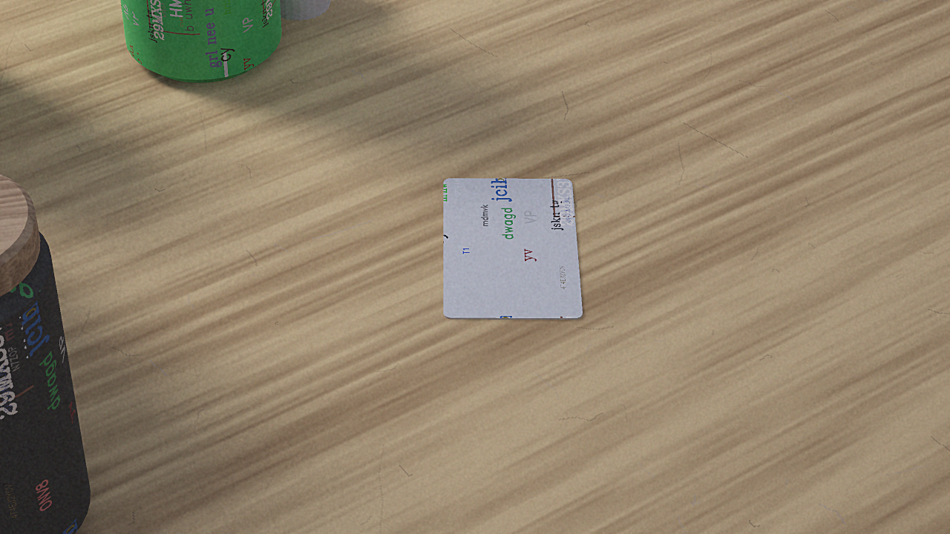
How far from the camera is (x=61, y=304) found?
0.760m

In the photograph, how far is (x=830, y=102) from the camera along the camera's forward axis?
34.13 inches

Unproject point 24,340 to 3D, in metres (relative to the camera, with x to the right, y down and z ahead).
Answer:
(-0.137, 0.022, 0.597)

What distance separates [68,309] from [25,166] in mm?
94

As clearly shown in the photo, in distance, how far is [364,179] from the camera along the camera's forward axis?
2.692ft

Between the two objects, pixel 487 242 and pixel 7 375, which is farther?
pixel 487 242

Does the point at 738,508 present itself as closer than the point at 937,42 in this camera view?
Yes

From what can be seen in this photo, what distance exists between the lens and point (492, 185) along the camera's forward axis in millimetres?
818

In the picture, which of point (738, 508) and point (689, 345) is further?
point (689, 345)

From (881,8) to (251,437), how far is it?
39.3cm

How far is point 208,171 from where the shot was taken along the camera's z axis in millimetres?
823

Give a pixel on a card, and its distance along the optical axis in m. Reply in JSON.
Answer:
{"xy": [510, 250], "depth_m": 0.787}

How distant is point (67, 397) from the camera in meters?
0.635

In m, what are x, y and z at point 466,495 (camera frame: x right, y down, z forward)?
(-0.003, 0.080, 0.689)

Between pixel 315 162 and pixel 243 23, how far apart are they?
0.073 metres

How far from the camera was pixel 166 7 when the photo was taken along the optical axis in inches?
32.99

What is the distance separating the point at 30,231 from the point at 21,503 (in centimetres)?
10.0

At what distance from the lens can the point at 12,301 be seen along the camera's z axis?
1.932 feet
